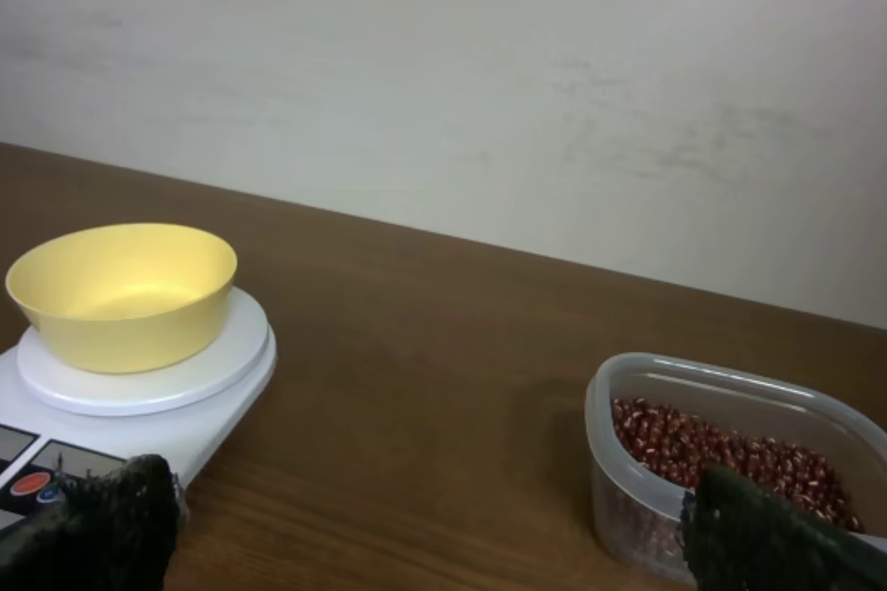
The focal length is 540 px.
> To keep the part of the scale at (29,413) in view, which half of the photo should you cover, the right or left?
A. right
B. left
A
> After exchanging the two side halves of this picture, would the right half contain the bowl at (117,289)?
A. no
B. yes
B
> Which way should a virtual pan shift the view, right or left, so that the bowl at (117,289) drifts toward the centre?
A. left
B. right
A
